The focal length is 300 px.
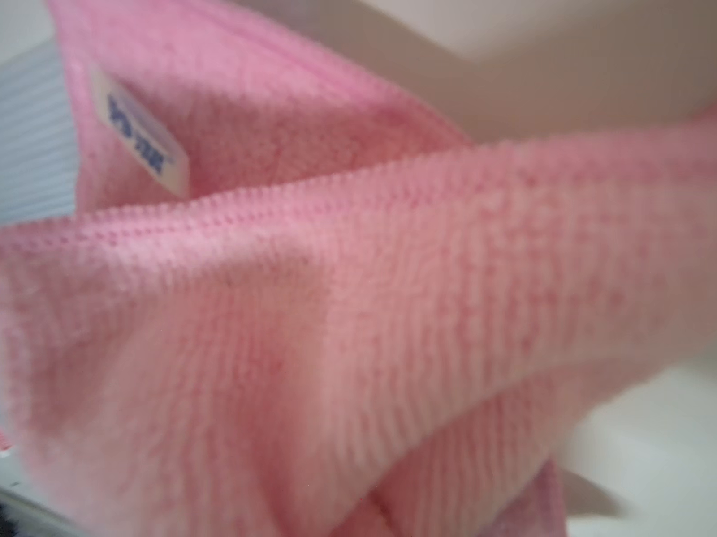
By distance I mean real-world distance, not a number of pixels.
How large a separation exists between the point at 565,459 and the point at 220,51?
0.485 feet

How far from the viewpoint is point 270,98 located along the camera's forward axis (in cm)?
7.2

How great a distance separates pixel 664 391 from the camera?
0.261ft

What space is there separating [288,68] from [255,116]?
14 millimetres

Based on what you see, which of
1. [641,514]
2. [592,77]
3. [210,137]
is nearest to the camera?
[592,77]

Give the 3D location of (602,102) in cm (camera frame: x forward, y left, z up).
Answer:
(5.9, -5.1, 3.2)

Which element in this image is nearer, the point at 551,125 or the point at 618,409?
the point at 551,125

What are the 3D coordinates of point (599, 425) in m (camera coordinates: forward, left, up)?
(0.088, -0.074, -0.045)

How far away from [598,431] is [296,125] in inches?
4.74

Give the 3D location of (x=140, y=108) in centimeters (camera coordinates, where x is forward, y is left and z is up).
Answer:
(8.1, 5.6, 3.9)

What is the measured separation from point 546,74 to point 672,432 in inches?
4.04

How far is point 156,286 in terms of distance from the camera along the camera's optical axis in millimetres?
76

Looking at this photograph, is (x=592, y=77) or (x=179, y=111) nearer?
(x=592, y=77)

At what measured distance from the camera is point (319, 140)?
0.072 meters

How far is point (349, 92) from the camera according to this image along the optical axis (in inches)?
2.62

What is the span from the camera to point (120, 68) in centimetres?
7.9

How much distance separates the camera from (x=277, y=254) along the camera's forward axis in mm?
71

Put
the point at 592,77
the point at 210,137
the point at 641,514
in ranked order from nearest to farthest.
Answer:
the point at 592,77 → the point at 210,137 → the point at 641,514

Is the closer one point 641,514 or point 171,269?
point 171,269

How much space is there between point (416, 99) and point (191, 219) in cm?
5.6

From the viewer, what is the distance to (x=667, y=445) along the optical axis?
86mm

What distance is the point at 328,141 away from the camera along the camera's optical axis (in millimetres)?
72

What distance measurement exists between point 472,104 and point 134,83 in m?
0.084
